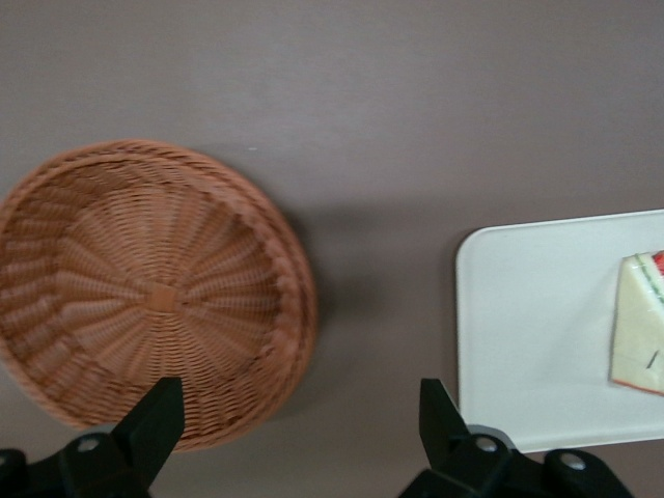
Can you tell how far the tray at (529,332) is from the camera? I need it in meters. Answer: 0.425 meters
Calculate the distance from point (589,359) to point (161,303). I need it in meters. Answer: 0.455 meters
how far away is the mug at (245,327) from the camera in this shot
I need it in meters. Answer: I don't see a mug.
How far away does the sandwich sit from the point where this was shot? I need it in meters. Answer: 0.401 meters
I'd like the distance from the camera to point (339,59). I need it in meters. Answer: 0.358 meters
